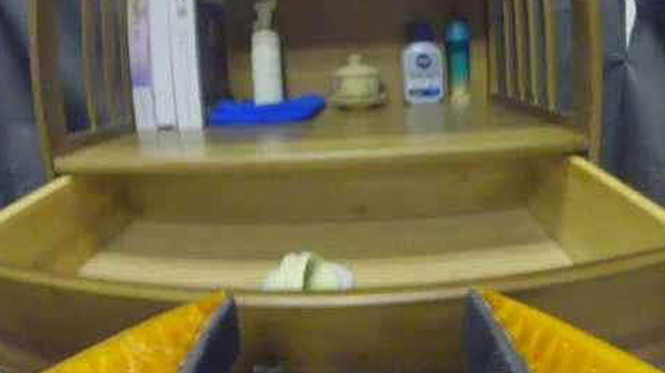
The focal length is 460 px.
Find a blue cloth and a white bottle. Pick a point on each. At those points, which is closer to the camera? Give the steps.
Blue cloth: pixel (293, 109), depth ≈ 60.2 cm
White bottle: pixel (268, 48), depth ≈ 67.4 cm
Compare the depths: 60.2 < 67.4
Closer: blue cloth
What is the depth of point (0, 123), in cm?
94.9
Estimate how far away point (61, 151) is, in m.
0.410
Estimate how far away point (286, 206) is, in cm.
50.2
